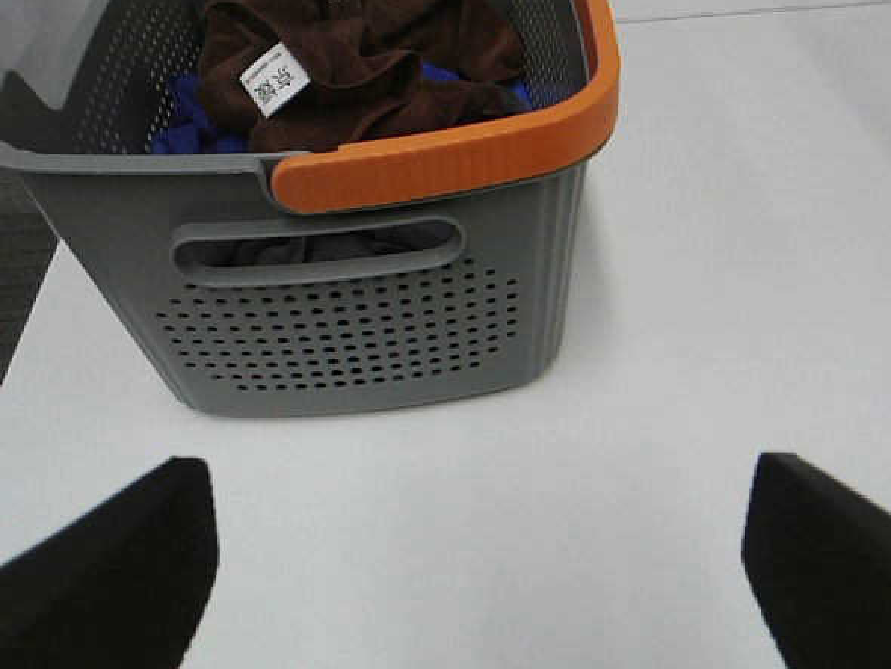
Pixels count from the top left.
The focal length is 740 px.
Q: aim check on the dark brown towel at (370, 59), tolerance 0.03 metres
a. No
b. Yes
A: a
